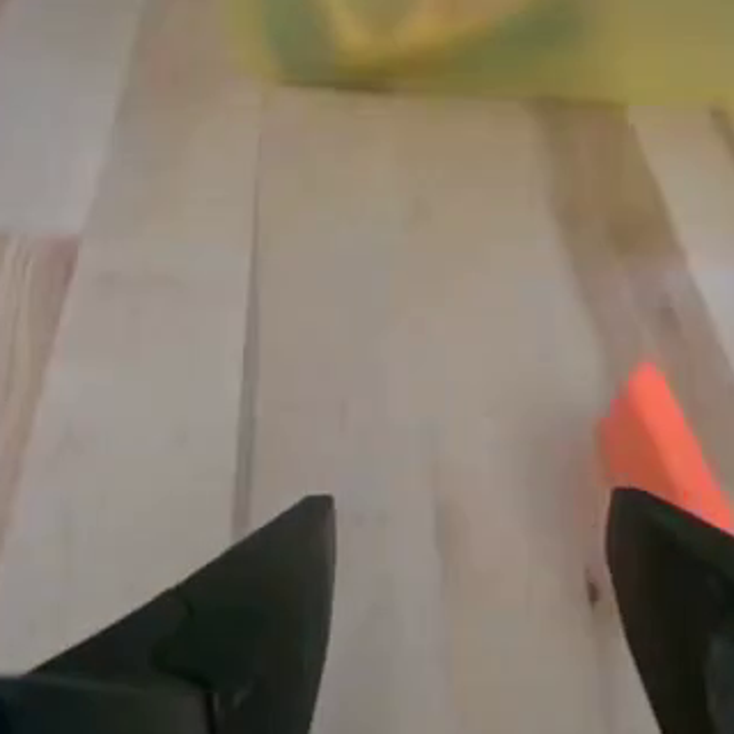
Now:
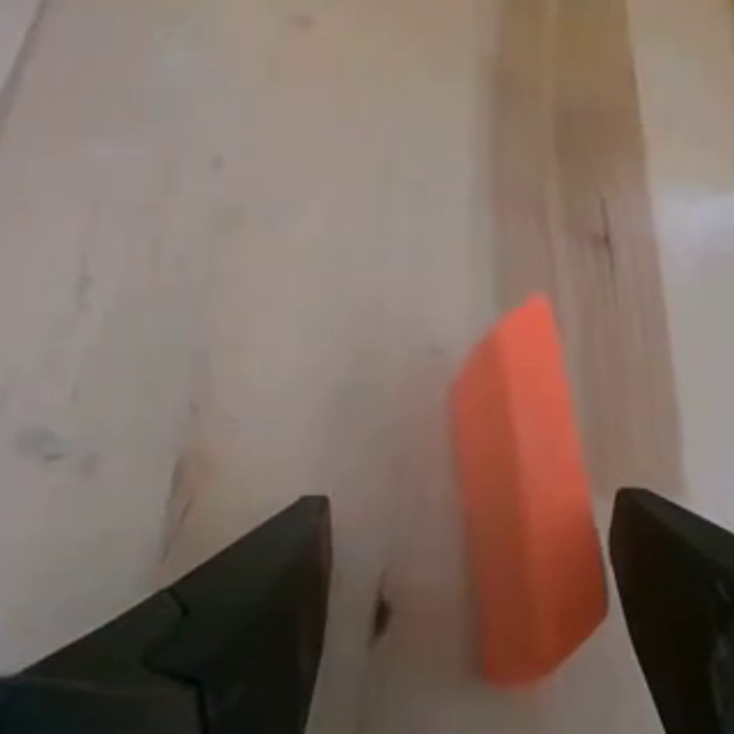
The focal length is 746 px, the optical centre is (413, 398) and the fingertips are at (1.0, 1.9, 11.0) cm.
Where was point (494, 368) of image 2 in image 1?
[632, 416]
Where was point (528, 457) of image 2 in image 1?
[676, 475]
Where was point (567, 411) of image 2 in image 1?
[691, 439]
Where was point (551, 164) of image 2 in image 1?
[616, 263]
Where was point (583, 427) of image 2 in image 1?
[694, 447]
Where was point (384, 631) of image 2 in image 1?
[597, 603]
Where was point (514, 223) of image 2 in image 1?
[605, 312]
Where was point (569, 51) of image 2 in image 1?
[605, 179]
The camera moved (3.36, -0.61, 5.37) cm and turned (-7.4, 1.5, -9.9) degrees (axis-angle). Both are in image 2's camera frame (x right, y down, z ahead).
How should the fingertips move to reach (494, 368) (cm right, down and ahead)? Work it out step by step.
In image 1: (632, 416)
Lens distortion: small
With the camera's turn undone = (632, 416) rotated by (7.4, -1.5, 9.9) degrees = (613, 356)
Shift in x = 613 - 494 = 119 px
Pixels from centre = 613 - 413 = 200 px
Depth = (focal length × move right - pixels from centre × move ahead) / shift = (746 × 3.36 - 200 × 5.37) / 119 = (2506.56 - 1074) / 119 = 1432.56 / 119 = 12.0 cm
Right of the camera = (x - centre x) × depth / focal length = (494 - 413) × 12.0 / 746 = 1.3 cm
Down from the camera = (y - centre y) × depth / focal length = (368 - 398) × 12.0 / 746 = -0.5 cm
Offset = (right, down, depth) - fingertips = (1.3, -0.5, 12.0) - (1.0, 1.9, 11.0) = (0.3, -2.4, 1.0) cm
Would the fingertips close on that exact spot? no
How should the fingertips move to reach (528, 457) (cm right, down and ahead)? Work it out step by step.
In image 1: (676, 475)
Lens distortion: small
With the camera's turn undone = (676, 475) rotated by (7.4, -1.5, 9.9) degrees = (644, 420)
Shift in x = 644 - 528 = 116 px
Pixels from centre = 644 - 413 = 231 px
Depth = (focal length × move right - pixels from centre × move ahead) / shift = (746 × 3.36 - 231 × 5.37) / 116 = (2506.56 - 1240.47) / 116 = 1266.09 / 116 = 10.9 cm
Right of the camera = (x - centre x) × depth / focal length = (528 - 413) × 10.9 / 746 = 1.7 cm
Down from the camera = (y - centre y) × depth / focal length = (457 - 398) × 10.9 / 746 = 0.9 cm
Offset = (right, down, depth) - fingertips = (1.7, 0.9, 10.9) - (1.0, 1.9, 11.0) = (0.7, -1.0, -0.1) cm
Would the fingertips close on that exact spot? yes
